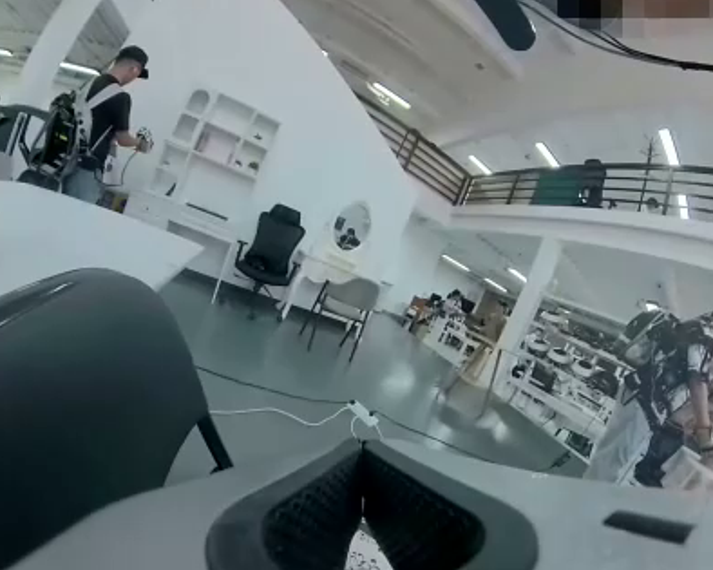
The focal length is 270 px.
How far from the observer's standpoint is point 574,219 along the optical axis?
305.6 centimetres

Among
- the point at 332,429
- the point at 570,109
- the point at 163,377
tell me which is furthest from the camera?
the point at 570,109

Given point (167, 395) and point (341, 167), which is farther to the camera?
point (341, 167)

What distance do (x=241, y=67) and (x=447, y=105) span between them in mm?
4773

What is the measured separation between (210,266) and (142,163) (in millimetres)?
1242

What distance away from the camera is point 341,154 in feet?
9.671

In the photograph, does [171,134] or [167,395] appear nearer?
[167,395]

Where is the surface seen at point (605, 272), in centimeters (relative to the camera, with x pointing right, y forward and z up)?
(366.0, 321.4, 25.9)

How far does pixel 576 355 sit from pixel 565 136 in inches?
143.57

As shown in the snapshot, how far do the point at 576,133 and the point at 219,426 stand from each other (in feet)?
19.097

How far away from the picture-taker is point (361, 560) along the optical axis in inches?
12.73

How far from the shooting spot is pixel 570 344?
2945 mm

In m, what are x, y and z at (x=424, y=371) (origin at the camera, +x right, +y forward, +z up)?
(0.838, 3.186, -1.063)

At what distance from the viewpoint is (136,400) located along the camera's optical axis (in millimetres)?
156

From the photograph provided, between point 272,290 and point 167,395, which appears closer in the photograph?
point 167,395

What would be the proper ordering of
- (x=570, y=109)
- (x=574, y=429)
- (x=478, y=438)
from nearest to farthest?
1. (x=478, y=438)
2. (x=574, y=429)
3. (x=570, y=109)

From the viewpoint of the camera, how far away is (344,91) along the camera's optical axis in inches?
109.42

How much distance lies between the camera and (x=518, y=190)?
4.265m

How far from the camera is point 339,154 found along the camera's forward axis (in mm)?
2937

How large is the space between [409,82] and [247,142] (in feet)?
14.483

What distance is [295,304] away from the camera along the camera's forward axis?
3.036 metres

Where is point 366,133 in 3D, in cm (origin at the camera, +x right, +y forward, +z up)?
(11.6, 301.2, 178.8)

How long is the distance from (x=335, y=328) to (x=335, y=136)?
2.239 m
